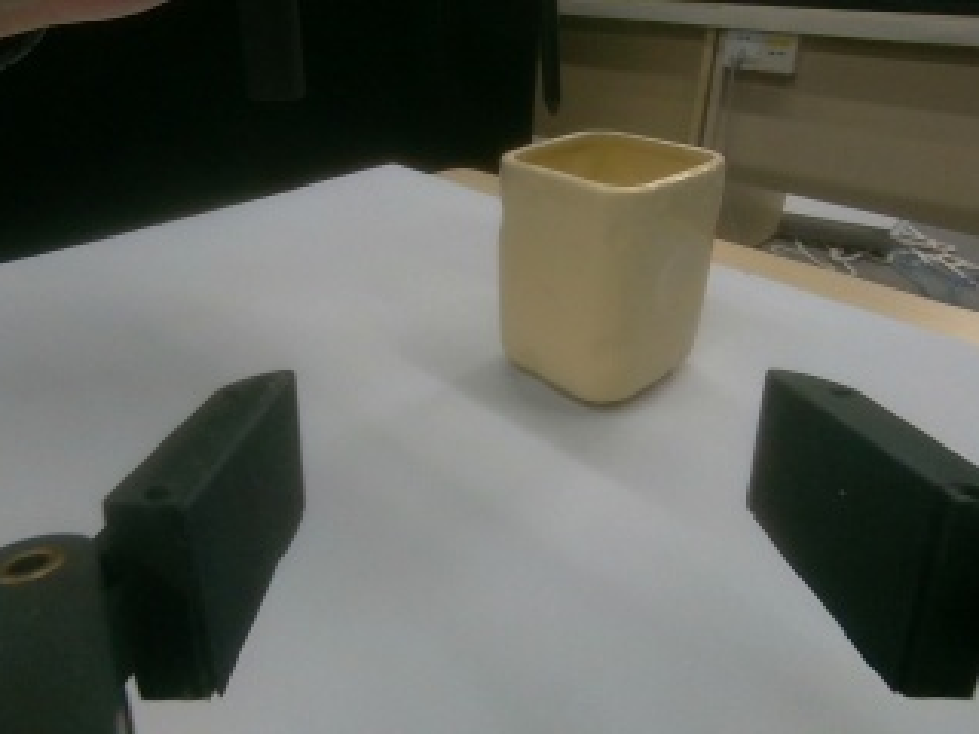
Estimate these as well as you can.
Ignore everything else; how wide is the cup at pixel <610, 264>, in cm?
Around 9.9 cm.

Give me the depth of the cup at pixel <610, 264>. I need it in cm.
Around 28.3 cm.

